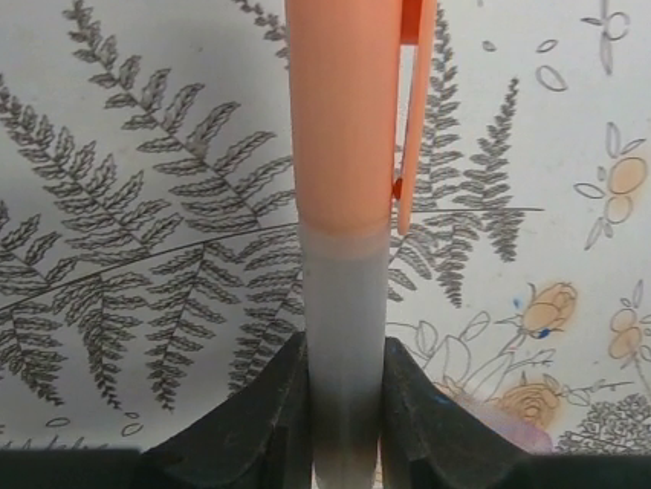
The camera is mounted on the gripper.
### Distance of pixel (64, 58) relative to the pen at (341, 349)?
Options: 0.45 metres | 0.07 metres | 0.13 metres | 0.24 metres
0.07 metres

### Distance of pixel (422, 365) relative to pixel (6, 80)?
Options: 0.12 metres | 0.27 metres
0.12 metres

### Distance of pixel (126, 185) relative to pixel (202, 22)?
Options: 0.08 metres | 0.02 metres | 0.16 metres | 0.04 metres
0.04 metres

### Distance of pixel (650, 231) relative to pixel (359, 255)?
Options: 0.13 metres | 0.24 metres
0.13 metres

### I'd like the distance from the camera to the pen at (341, 349).
Options: 0.15 metres | 0.21 metres | 0.10 metres
0.10 metres

### I'd like the distance from the camera to pixel (359, 255).
Options: 0.09 metres | 0.13 metres
0.09 metres

### Is pixel (64, 58) at less than 0.2 metres from the camera?
Options: No | Yes
Yes

